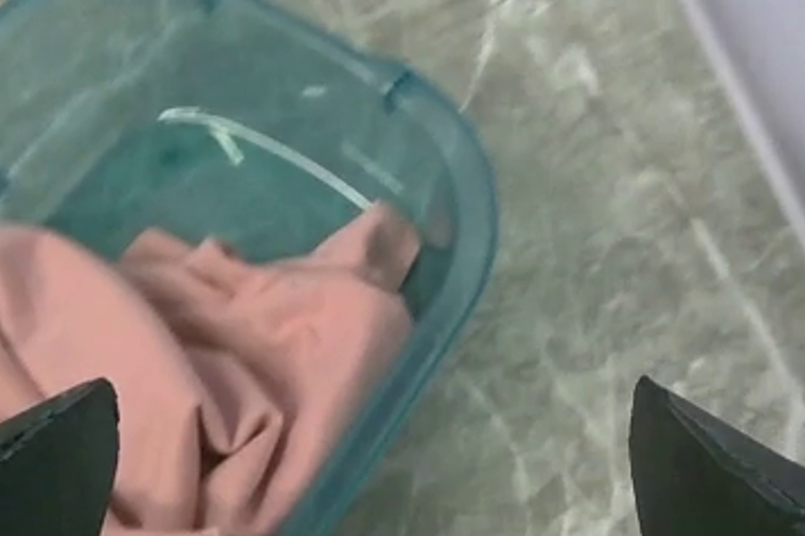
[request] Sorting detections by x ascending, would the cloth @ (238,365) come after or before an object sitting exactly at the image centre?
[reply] before
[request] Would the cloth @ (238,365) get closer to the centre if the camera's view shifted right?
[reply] no
